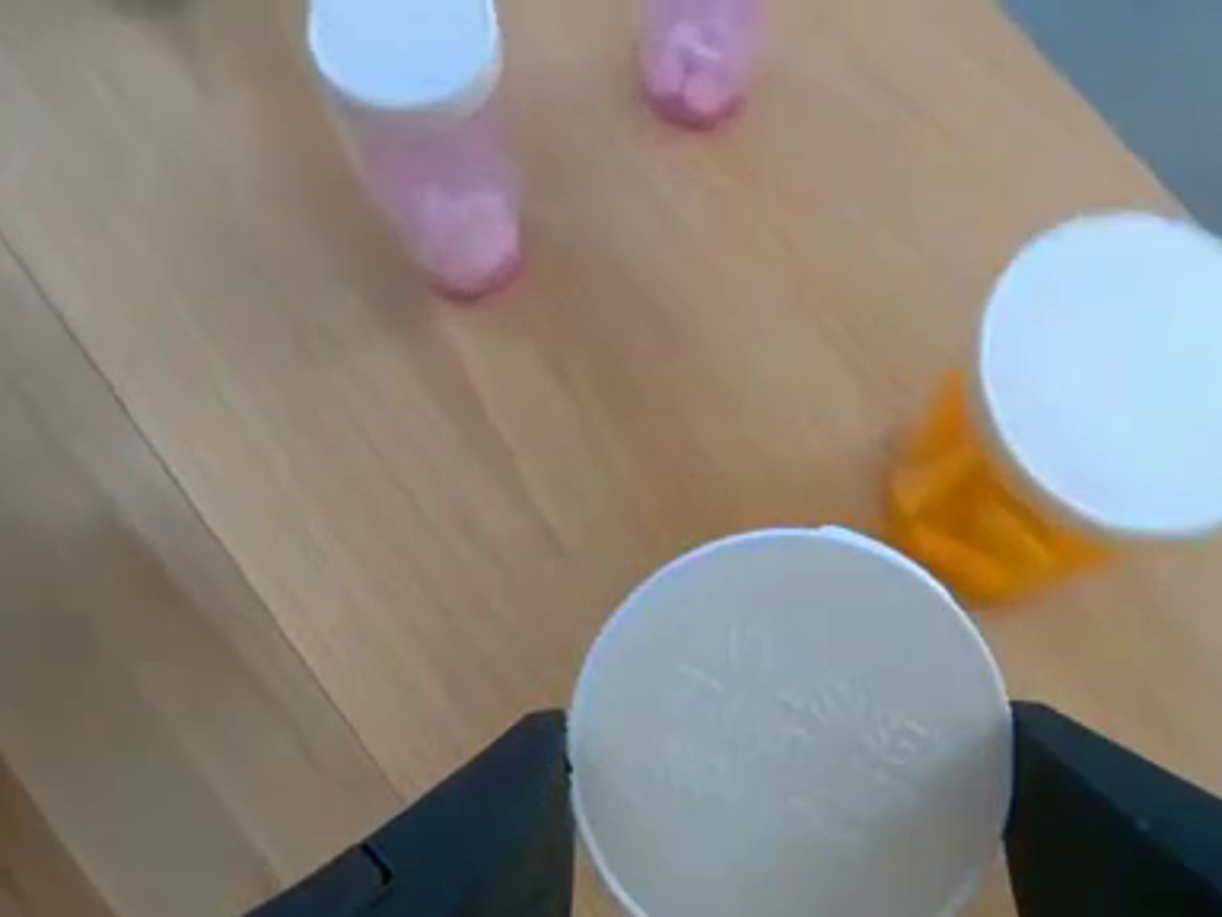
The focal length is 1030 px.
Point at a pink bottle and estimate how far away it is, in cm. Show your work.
Pixel: (408, 52)
Endpoints: (351, 154), (503, 136)
Span in pixels = sqrt((503 - 351)^2 + (154 - 136)^2) = 153 px
True span: about 2.3 cm
Distance = focal length * true span / span in pixels = 1030 * 2.3 / 153 = 15.5 cm
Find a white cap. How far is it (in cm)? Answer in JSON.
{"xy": [1144, 364], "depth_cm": 13.4}
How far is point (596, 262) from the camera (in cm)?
20.1
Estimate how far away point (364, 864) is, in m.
0.07
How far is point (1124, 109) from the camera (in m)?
1.35
